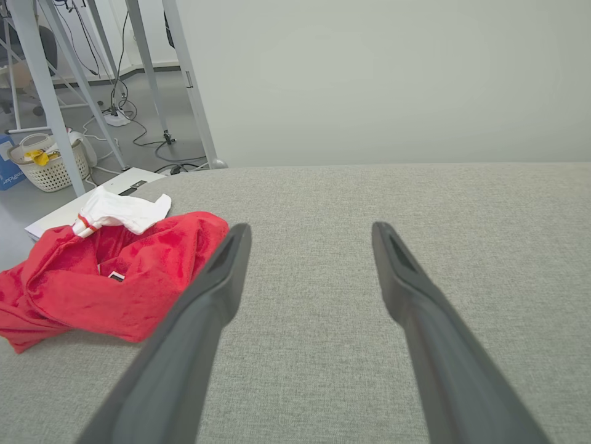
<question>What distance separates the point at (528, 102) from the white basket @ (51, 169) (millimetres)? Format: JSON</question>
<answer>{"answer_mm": 1400}</answer>
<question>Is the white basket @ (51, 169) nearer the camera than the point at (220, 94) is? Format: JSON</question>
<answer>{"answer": false}</answer>
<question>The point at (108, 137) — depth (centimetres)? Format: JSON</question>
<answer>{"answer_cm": 113.5}</answer>
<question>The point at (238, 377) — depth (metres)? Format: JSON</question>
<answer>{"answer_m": 0.210}</answer>
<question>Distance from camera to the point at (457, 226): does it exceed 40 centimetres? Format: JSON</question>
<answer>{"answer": false}</answer>
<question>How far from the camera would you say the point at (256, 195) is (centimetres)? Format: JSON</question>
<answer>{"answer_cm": 38.1}</answer>
